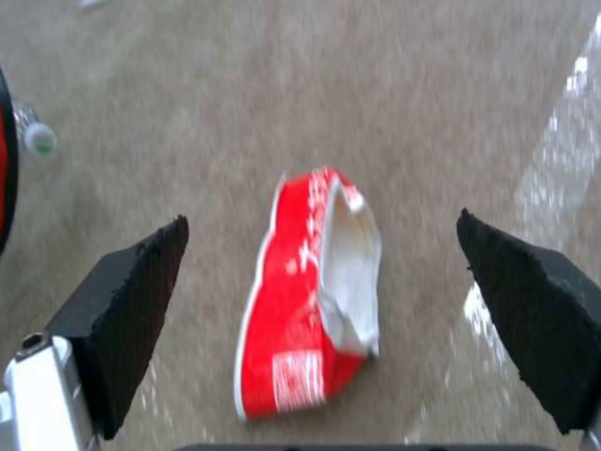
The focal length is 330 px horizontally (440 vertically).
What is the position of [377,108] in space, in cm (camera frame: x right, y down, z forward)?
(8.4, -9.6, 36.5)

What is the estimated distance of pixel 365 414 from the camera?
221 millimetres

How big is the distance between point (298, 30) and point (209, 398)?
401mm

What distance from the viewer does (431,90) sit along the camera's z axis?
358 millimetres

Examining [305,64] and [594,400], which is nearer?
[594,400]

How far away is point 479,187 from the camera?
11.22 inches

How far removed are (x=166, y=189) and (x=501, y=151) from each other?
350 millimetres

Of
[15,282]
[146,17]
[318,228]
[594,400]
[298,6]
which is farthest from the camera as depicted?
[146,17]

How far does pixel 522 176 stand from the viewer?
0.280 meters

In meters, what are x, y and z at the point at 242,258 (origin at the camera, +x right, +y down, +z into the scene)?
(-0.054, 0.023, 0.310)

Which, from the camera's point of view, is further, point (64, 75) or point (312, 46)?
point (64, 75)

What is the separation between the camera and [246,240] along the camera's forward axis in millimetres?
320

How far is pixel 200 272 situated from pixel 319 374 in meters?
0.156

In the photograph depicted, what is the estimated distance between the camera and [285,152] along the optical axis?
36.7 centimetres

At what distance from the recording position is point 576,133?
0.945 feet

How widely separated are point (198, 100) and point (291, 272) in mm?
294

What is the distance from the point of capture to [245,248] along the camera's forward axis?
1.036 feet

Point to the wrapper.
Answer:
[311, 293]
